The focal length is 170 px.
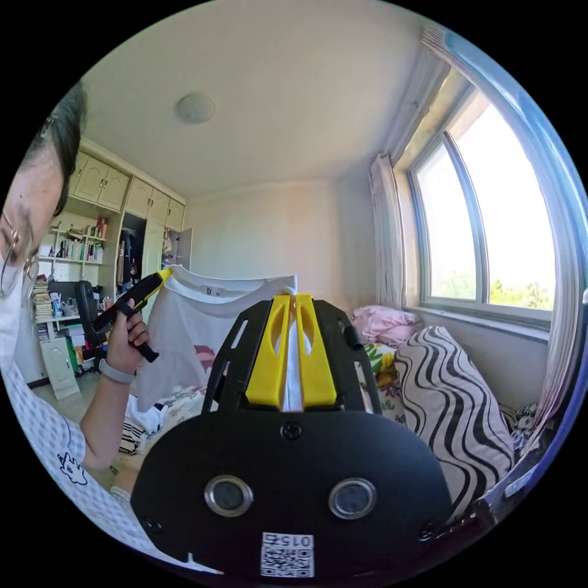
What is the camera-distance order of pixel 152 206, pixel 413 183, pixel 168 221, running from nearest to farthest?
pixel 413 183
pixel 152 206
pixel 168 221

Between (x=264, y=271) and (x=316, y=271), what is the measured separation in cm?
83.0

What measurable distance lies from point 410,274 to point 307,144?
2.04m

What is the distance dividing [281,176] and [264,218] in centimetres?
77.4

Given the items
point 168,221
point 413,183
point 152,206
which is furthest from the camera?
point 168,221

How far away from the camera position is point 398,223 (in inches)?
63.72

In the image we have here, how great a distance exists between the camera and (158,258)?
2460 mm

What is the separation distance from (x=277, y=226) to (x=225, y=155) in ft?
4.57

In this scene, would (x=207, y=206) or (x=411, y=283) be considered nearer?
(x=411, y=283)

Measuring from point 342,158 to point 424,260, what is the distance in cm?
176.4

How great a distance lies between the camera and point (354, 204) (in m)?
2.43

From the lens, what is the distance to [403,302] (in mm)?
1650

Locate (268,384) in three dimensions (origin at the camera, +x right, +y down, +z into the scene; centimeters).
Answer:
(-1.1, 3.5, 6.4)

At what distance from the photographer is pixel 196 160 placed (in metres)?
1.83

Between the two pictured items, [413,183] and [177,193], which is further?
[177,193]

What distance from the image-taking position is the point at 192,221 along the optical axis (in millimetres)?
2853

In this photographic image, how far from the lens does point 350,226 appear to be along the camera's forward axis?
8.109 ft

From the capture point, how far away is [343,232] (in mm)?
2495

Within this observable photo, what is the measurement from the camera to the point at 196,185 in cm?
245.9

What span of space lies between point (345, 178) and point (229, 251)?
2.31m

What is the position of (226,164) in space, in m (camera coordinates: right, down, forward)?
(-1.054, -2.033, 2.045)

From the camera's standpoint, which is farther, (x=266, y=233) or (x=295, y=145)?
(x=266, y=233)

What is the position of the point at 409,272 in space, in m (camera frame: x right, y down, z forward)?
(1.241, -0.276, 1.619)
